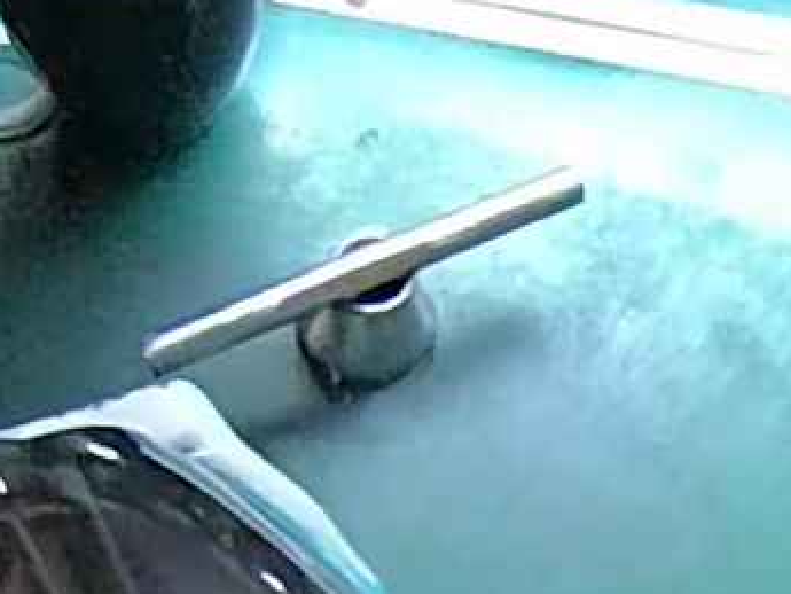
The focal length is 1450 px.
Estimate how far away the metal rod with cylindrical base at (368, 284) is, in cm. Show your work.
Endpoints: (157, 375), (581, 179)
True size ~ 19.8 cm
Apparent size = sqrt((581 - 157)**2 + (375 - 179)**2) = 467 px
Distance = focal length * true size / apparent size = 1450 * 19.8 / 467 = 61.5 cm
